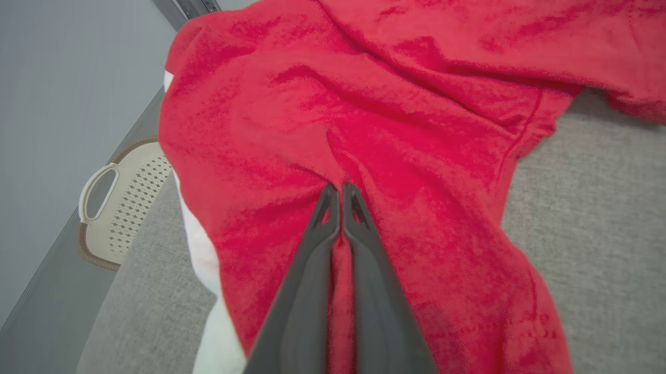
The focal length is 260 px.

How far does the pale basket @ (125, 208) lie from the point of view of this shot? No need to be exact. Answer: 495mm
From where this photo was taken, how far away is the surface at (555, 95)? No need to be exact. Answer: 109mm
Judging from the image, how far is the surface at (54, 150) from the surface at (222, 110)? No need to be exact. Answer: 579mm
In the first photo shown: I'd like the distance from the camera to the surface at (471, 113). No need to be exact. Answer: 114mm
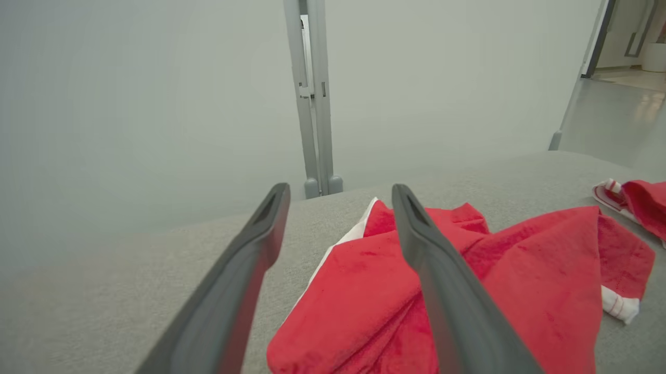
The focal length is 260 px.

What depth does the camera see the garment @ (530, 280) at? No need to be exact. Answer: 221mm
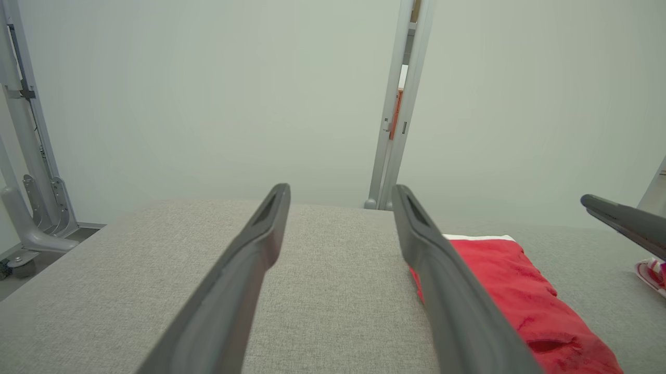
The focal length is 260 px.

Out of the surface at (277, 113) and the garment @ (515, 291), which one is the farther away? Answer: the surface at (277, 113)
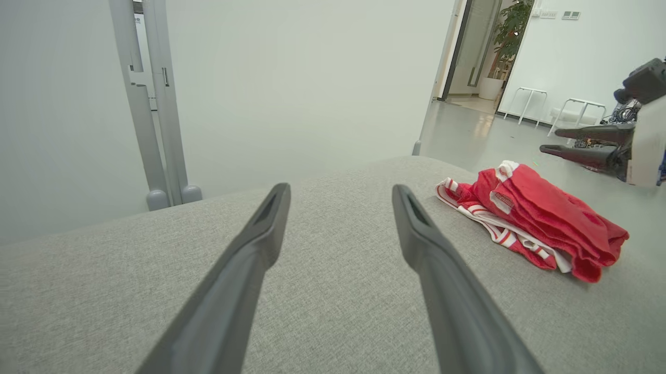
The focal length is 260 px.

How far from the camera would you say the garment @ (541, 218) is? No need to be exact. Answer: 290mm
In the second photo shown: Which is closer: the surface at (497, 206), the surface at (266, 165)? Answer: the surface at (497, 206)
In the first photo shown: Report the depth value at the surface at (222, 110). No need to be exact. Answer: 152mm
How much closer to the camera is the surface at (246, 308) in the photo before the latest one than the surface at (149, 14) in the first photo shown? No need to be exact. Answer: 527mm
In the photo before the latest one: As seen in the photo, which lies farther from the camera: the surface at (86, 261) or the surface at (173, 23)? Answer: the surface at (173, 23)
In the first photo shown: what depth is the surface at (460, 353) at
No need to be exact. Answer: 85mm
